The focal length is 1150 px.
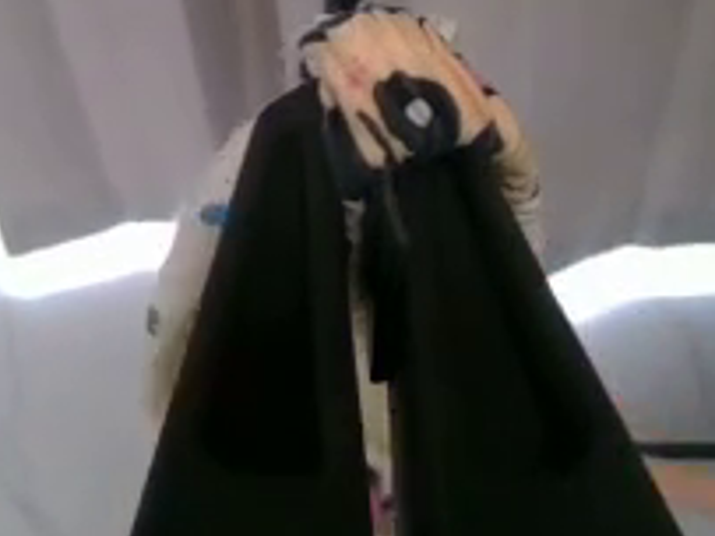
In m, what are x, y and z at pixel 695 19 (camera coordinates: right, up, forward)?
(0.302, 0.226, 1.046)

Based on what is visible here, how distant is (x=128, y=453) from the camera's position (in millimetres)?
1258

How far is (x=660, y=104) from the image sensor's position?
115.3 cm

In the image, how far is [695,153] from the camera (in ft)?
3.922

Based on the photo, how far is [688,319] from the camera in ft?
4.344

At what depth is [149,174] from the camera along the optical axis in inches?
51.83

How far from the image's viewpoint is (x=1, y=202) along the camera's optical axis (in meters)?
1.316

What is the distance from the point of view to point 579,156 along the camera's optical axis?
122.1cm

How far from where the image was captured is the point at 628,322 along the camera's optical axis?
132.3cm

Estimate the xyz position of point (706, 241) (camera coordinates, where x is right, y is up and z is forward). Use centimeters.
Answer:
(38.1, 3.3, 131.2)

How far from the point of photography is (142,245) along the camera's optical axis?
4.452 ft

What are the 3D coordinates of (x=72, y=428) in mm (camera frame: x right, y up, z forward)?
(-319, -177, 1276)
